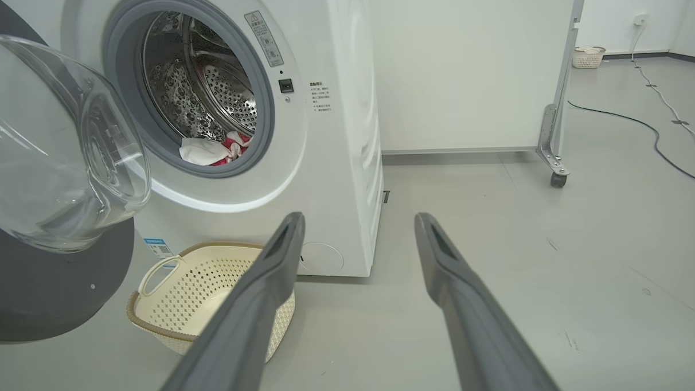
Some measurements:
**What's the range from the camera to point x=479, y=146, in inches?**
39.9 in

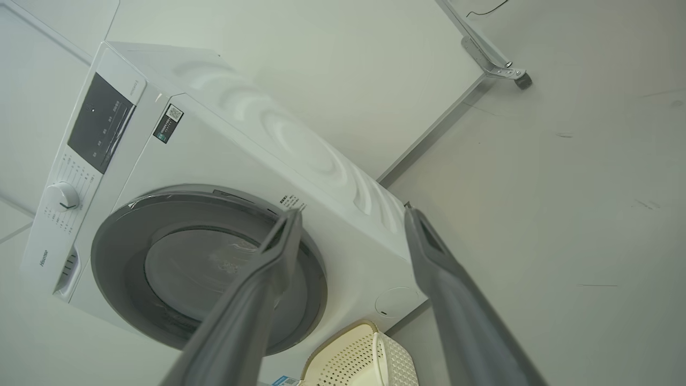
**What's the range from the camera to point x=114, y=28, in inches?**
29.8 in

